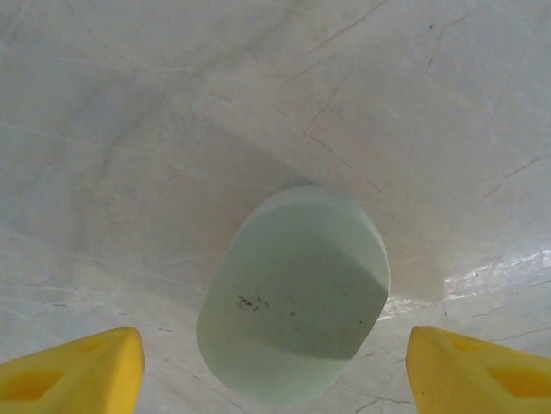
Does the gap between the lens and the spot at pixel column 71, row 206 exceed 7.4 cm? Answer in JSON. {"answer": true}
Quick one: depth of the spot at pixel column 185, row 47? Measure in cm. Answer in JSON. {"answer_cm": 10.0}
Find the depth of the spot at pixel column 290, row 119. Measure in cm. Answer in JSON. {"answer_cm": 10.2}
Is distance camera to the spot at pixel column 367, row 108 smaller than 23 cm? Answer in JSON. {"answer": true}
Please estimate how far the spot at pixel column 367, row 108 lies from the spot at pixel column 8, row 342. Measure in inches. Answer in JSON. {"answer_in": 6.0}
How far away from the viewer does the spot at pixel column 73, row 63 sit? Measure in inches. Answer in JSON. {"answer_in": 4.2}
